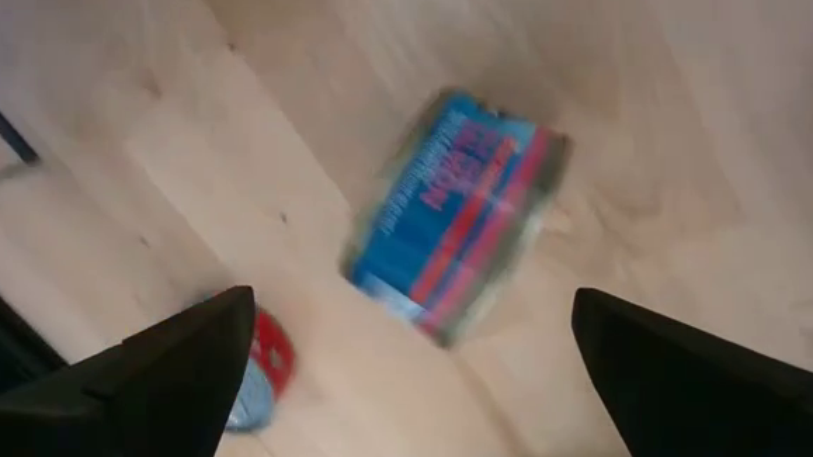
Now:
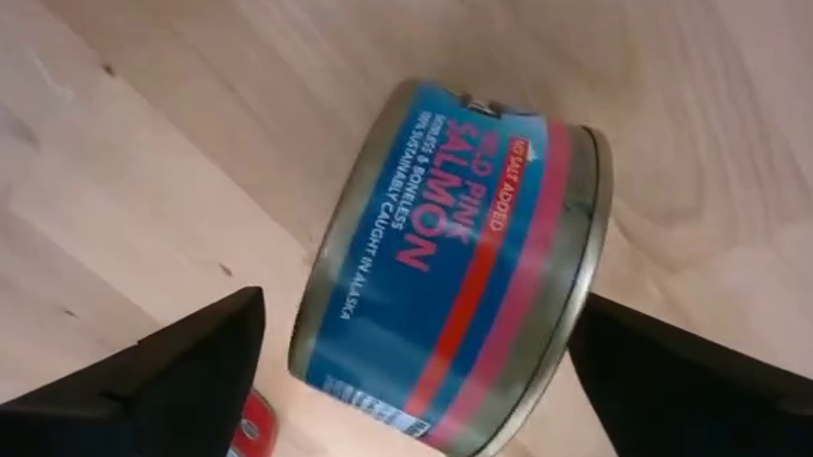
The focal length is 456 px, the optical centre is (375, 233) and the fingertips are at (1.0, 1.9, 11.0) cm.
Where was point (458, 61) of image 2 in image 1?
[491, 77]
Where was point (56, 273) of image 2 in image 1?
[144, 207]
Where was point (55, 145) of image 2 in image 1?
[174, 100]
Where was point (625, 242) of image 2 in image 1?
[600, 228]
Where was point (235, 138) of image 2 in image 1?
[316, 112]
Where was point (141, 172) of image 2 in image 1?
[236, 129]
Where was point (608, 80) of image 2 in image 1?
[593, 105]
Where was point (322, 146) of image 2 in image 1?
[381, 125]
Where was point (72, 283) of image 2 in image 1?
[155, 216]
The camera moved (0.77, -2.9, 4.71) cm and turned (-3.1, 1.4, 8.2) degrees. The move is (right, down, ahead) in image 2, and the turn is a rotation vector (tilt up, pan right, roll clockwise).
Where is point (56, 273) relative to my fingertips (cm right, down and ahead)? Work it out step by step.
In image 1: (144, 207)
Lens distortion: small
Without the rotation = (144, 207) rotated by (3.1, -1.4, -8.2) degrees = (126, 216)
Disparity in x = 126 - 56 = 70 px
Pixels from centre = 126 - 375 = -249 px
Depth = (focal length * move right - pixels from centre * move ahead) / disparity = (456 * 0.77 - (-249) * 4.71) / 70 = (351.12 - (-1172.79)) / 70 = 1523.91 / 70 = 21.8 cm
Right of the camera: about -15.5 cm
Down from the camera: about 1.9 cm
Offset = (right, down, depth) - fingertips = (-15.5, 1.9, 21.8) - (1.0, 1.9, 11.0) = (-16.5, 0.0, 10.8) cm
Would closing now pinch that exact spot? no
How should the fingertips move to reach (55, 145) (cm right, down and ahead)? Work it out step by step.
In image 1: (174, 100)
Lens distortion: small
Without the rotation = (174, 100) rotated by (3.1, -1.4, -8.2) degrees = (138, 103)
Disparity in x = 138 - 55 = 83 px
Pixels from centre = 138 - 375 = -237 px
Depth = (focal length * move right - pixels from centre * move ahead) / disparity = (456 * 0.77 - (-237) * 4.71) / 83 = (351.12 - (-1116.27)) / 83 = 1467.39 / 83 = 17.7 cm
Right of the camera: about -12.6 cm
Down from the camera: about -3.5 cm
Offset = (right, down, depth) - fingertips = (-12.6, -3.5, 17.7) - (1.0, 1.9, 11.0) = (-13.6, -5.4, 6.7) cm
Would closing now pinch that exact spot? no
